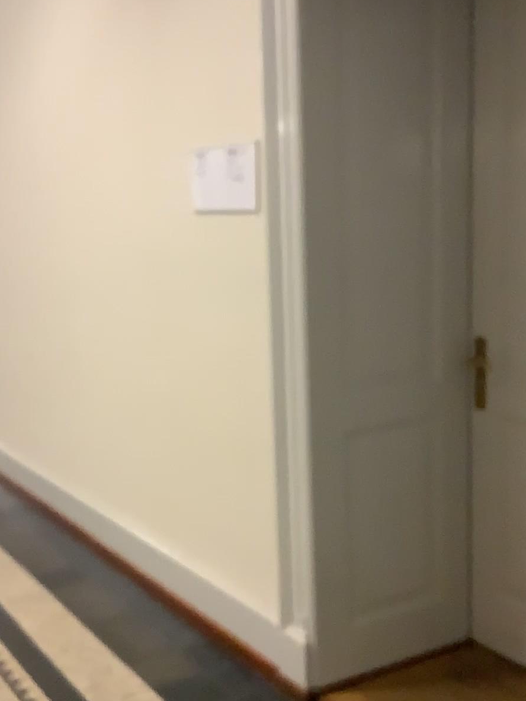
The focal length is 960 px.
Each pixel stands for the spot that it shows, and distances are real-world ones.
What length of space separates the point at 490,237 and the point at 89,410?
213 cm

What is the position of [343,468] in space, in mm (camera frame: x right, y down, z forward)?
(242, 355, 2912)

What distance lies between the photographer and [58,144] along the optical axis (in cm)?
446

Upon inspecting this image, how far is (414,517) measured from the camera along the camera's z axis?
3133mm

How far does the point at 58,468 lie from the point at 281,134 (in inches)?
104

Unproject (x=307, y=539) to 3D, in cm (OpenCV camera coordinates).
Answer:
(13, 57, 290)

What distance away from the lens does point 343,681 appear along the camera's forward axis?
3022 mm

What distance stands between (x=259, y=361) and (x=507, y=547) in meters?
0.99

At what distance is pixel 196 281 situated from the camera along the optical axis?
3.40 metres

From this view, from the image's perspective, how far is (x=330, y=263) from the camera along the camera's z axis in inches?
110

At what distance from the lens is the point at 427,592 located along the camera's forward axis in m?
3.20

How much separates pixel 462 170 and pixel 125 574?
219 centimetres

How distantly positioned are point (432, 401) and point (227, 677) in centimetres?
112

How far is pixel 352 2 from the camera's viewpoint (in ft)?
9.01

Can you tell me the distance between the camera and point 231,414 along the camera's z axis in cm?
328

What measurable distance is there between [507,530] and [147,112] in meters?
1.97

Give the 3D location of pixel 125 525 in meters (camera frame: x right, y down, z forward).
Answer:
(-0.60, 0.77, 4.18)

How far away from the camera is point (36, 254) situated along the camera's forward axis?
190 inches
